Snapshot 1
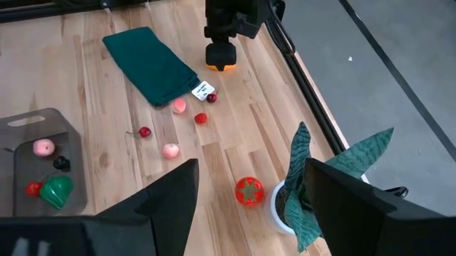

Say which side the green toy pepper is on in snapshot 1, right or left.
left
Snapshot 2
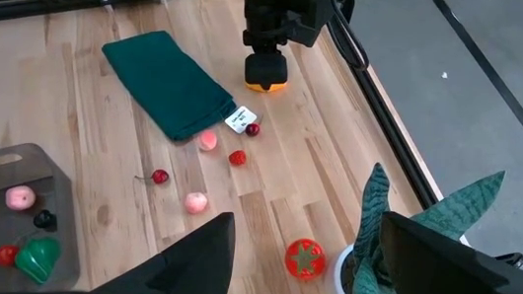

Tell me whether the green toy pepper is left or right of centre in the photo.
left
